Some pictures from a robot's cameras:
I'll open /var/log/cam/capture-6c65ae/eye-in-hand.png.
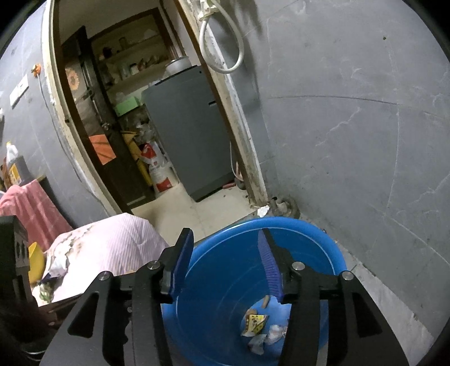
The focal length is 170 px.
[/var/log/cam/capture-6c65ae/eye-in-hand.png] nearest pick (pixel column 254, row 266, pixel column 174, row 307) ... pixel column 174, row 307
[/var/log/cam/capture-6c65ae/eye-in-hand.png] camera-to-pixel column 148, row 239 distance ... 0.328 metres
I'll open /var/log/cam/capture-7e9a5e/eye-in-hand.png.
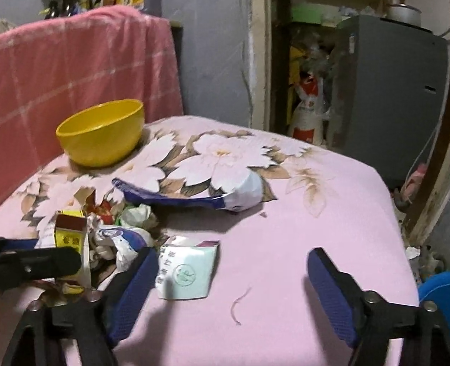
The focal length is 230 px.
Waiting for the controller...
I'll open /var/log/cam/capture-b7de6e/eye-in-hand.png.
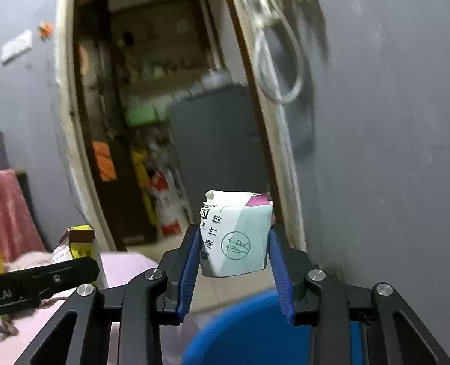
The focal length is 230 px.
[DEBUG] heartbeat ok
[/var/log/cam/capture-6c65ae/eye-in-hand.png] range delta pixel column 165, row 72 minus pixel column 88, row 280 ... 1.396 metres
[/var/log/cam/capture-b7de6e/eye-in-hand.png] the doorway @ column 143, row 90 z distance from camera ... 1.840 metres
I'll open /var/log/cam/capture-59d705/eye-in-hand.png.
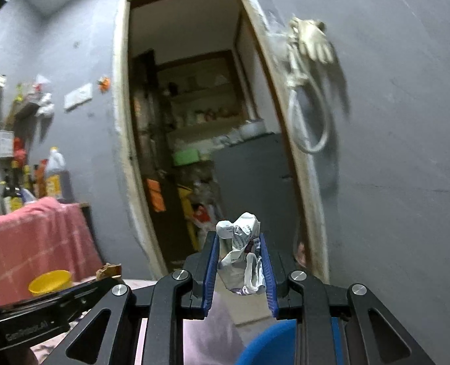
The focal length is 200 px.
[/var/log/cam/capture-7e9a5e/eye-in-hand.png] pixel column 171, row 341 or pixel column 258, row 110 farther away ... pixel column 258, row 110
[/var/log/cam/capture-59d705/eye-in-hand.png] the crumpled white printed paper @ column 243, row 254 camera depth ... 0.113 metres
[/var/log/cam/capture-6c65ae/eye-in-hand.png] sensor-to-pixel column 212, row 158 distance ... 1.155 metres
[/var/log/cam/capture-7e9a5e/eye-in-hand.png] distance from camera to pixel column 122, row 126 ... 0.261 metres
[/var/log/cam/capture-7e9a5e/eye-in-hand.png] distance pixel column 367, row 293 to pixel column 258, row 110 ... 0.648 metres
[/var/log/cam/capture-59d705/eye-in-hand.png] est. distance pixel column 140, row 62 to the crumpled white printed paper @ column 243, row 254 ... 1.998 metres
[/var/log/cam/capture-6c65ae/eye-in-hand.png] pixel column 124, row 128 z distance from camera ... 1.487 metres
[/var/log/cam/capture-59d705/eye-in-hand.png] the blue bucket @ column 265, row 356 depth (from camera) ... 0.260 metres
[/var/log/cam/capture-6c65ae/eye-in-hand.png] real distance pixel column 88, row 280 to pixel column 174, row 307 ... 0.139 metres
